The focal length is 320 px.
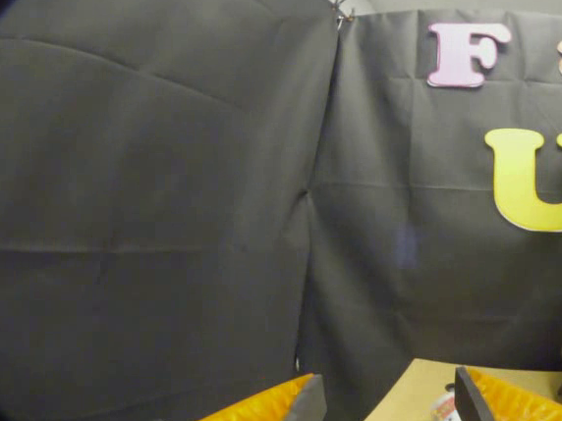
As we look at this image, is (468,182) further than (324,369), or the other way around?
(324,369)

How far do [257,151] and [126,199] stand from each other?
0.406 meters

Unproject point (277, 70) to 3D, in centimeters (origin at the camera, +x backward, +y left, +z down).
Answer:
(-91.4, 4.3, -49.8)

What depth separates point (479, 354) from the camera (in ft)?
2.327

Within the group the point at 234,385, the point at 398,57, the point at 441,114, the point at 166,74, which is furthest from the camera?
the point at 398,57

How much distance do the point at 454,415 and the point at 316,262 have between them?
68.7cm

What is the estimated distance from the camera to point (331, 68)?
109.6 cm

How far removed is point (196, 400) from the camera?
66.8 cm

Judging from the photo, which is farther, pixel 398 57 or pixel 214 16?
pixel 398 57

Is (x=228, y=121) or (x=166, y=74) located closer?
(x=166, y=74)

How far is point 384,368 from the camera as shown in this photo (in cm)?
88.3

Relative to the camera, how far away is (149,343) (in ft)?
2.012

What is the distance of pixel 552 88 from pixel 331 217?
35.62 inches

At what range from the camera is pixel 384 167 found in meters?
0.934

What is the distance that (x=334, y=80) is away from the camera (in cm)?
108.1

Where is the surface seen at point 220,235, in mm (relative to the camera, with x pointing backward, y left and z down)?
(-783, 155, 67)

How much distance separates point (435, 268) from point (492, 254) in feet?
0.582

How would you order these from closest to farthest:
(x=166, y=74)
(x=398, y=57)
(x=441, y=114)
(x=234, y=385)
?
(x=166, y=74)
(x=234, y=385)
(x=441, y=114)
(x=398, y=57)

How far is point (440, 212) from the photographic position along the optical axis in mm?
823

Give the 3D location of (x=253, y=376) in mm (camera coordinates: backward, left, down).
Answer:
(-808, 119, 537)

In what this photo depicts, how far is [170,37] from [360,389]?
52.54 inches

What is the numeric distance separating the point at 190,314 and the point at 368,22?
4.468ft

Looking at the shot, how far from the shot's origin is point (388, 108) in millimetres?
958
